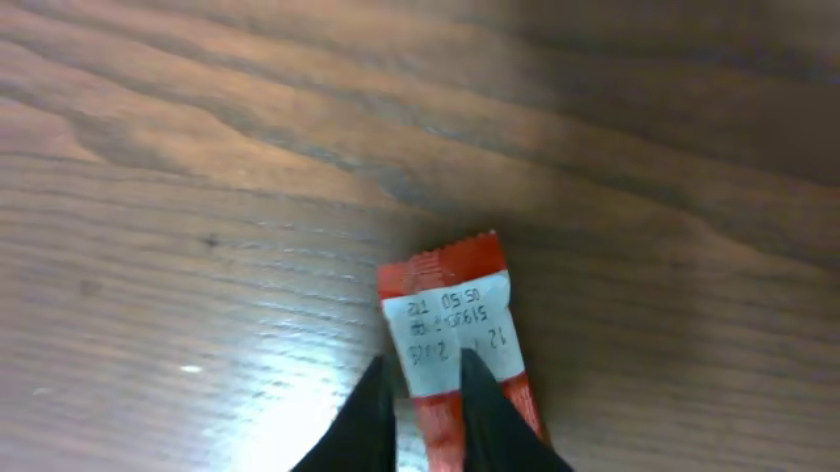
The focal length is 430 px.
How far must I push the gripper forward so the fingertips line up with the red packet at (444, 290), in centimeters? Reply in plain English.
Depth-wise, along the approach, the red packet at (444, 290) lies in front of the fingers by 1.6 cm.

